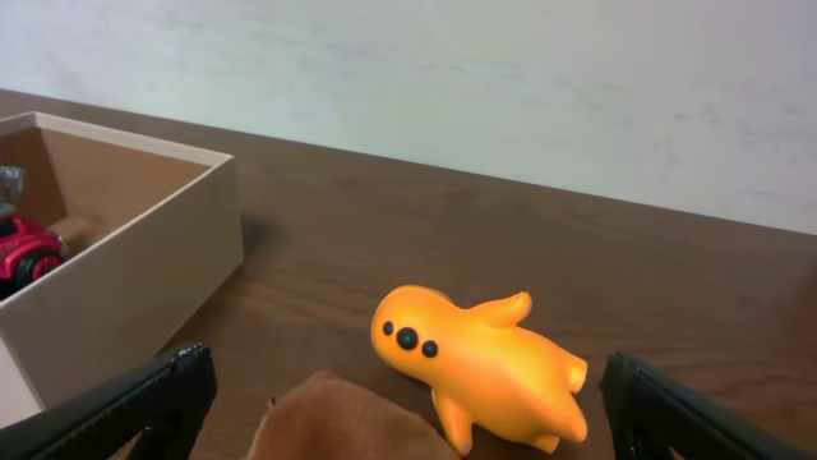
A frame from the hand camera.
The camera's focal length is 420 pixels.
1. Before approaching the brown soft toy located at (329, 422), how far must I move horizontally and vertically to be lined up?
1.4 inches to the left, then 3.6 inches down
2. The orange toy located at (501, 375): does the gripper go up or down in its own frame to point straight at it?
down
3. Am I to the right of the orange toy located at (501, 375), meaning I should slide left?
no
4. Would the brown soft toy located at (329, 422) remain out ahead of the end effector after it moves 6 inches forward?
no
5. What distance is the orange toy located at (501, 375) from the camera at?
about 9.3 inches
